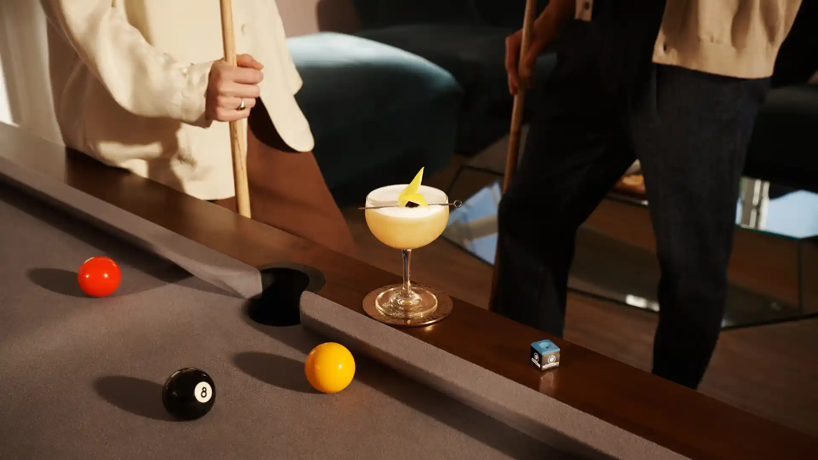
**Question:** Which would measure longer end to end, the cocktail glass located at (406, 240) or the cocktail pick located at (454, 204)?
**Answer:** cocktail glass

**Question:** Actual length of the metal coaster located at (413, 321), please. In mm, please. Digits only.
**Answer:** 91

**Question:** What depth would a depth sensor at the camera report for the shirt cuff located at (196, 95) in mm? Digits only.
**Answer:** 1337

